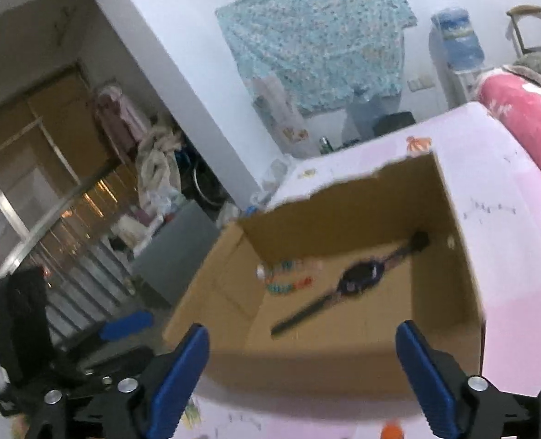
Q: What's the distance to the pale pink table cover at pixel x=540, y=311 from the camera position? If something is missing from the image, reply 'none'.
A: 12 centimeters
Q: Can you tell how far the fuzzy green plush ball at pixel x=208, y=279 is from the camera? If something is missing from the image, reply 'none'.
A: none
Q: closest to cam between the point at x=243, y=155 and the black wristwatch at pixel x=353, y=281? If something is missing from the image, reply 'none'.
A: the black wristwatch at pixel x=353, y=281
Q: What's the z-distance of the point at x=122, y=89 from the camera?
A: 176 centimeters
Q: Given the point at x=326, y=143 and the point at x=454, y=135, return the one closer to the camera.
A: the point at x=454, y=135
